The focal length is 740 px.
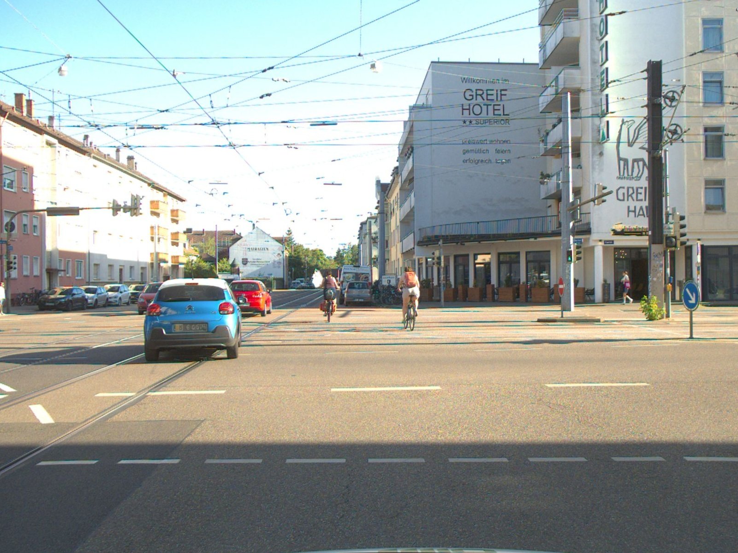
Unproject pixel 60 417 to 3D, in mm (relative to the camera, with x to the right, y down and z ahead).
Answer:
(-3338, 1455, 8218)

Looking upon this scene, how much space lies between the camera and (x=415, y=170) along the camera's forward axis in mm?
52122

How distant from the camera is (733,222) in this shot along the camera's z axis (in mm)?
40080

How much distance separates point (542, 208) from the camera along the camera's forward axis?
172ft

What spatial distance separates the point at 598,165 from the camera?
133 feet

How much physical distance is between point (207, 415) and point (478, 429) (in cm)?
294

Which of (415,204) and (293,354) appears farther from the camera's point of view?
(415,204)

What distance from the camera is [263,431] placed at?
731 centimetres

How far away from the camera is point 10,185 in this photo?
163ft

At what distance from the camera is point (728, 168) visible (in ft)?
132

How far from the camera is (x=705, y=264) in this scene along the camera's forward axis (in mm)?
40664

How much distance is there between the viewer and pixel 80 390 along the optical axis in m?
10.2

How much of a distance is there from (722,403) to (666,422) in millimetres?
1567

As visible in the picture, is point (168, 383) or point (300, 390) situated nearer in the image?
point (300, 390)

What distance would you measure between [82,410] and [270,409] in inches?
84.2

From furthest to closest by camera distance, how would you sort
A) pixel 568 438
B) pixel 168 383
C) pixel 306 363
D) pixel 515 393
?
pixel 306 363, pixel 168 383, pixel 515 393, pixel 568 438

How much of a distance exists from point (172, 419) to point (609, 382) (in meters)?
6.00

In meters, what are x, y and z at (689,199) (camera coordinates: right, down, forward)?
(17.58, -4.05, 40.15)

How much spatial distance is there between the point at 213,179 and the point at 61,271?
14929mm

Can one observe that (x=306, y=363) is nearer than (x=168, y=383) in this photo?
No

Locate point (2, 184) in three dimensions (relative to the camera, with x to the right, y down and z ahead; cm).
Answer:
(-2365, -567, 4912)

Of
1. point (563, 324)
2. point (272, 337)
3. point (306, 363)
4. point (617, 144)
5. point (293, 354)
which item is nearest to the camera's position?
point (306, 363)

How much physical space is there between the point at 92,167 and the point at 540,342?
185ft
